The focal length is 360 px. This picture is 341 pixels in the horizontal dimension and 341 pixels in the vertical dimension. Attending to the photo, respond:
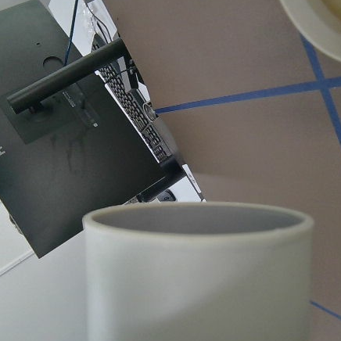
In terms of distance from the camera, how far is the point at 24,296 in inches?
97.17

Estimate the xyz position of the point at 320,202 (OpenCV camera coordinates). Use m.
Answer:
(0.196, 0.041, 0.474)

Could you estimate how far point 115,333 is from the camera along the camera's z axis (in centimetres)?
11.5

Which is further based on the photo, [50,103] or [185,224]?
[50,103]

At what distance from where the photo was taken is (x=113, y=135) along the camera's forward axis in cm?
79.1

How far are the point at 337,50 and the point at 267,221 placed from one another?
89mm

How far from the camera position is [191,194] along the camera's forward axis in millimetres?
1140

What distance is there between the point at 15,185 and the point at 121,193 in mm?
211

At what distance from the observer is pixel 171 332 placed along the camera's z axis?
0.348ft

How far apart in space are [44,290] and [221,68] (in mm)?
2453

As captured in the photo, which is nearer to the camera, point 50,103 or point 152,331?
point 152,331

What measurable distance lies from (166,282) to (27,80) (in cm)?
77.5

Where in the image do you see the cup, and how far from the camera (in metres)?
(198, 289), 0.105 metres

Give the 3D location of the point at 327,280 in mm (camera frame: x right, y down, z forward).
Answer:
(246, 174, 569)

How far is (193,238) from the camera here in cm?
10.6

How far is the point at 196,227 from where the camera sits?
0.608 feet

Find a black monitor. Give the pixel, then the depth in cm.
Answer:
(30, 130), 74.8 cm

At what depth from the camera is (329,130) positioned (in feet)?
1.288

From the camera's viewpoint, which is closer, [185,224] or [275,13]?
[185,224]
